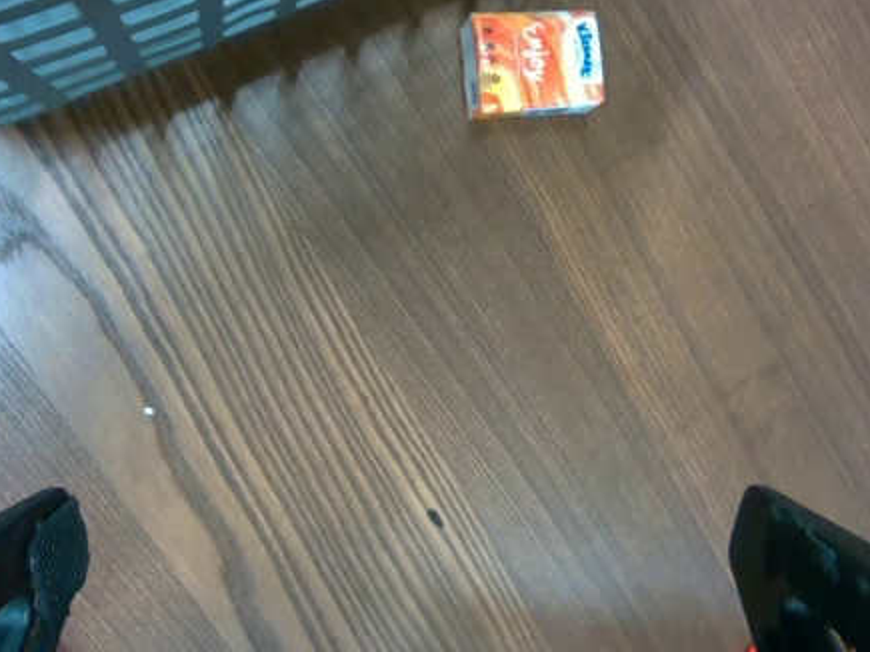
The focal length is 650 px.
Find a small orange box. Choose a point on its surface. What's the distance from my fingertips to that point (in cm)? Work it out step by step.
Where the fingertips would meet: at (402, 523), depth ≈ 9.5 cm
Small orange box: at (531, 51), depth ≈ 34.5 cm
Forward = object depth − fingertip depth = 34.5 − 9.5 = 25.0 cm
Right of the fingertips ≈ 6.6 cm
Down from the fingertips ≈ -16.3 cm
Total distance = √(forward² + right² + down²) = √(25.0² + 6.6² + (-16.3)²) = 30.6 cm
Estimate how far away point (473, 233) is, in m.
0.369
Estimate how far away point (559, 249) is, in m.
0.381
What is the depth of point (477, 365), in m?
0.371
